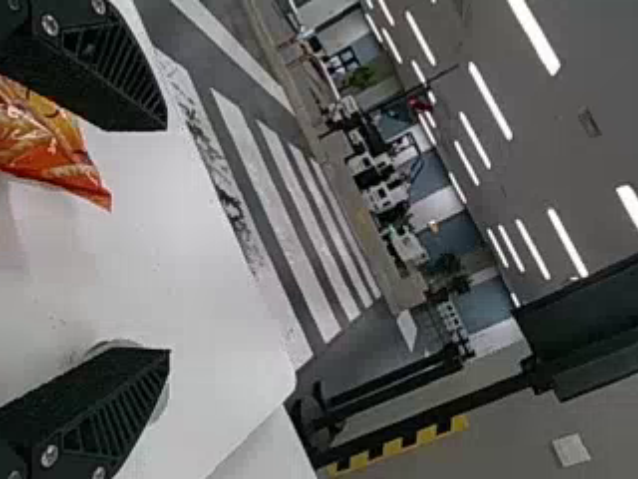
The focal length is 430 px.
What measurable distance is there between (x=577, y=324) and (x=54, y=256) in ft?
5.00

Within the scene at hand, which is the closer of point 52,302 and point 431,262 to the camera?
point 52,302

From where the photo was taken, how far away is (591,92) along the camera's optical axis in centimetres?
346.9

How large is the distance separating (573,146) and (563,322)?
11.687 ft

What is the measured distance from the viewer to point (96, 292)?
15.34 inches

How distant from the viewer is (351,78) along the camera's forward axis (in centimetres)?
1465.4

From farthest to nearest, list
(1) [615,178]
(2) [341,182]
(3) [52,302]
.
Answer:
(2) [341,182], (1) [615,178], (3) [52,302]

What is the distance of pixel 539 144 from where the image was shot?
5.19m

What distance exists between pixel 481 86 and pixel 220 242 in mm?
6505

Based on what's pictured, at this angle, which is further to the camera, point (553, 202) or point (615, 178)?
point (553, 202)

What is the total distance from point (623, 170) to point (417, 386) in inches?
110.01

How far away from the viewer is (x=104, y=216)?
17.53 inches

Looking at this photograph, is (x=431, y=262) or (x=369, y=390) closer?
(x=369, y=390)

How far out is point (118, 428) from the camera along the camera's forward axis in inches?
7.49

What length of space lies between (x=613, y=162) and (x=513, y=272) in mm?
8468

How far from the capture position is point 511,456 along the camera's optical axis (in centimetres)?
207.5

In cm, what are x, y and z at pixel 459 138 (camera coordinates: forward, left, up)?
(990.4, -324.0, 232.5)

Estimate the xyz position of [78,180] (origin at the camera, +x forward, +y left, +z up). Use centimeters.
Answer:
(34.5, 19.1, 4.7)

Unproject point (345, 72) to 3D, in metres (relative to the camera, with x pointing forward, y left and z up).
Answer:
(14.733, -0.923, 5.697)

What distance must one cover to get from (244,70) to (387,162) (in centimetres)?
573.3

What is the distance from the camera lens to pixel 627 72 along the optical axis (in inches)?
113.64

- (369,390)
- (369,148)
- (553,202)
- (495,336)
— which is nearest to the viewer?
(369,390)

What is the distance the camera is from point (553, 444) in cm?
202.9
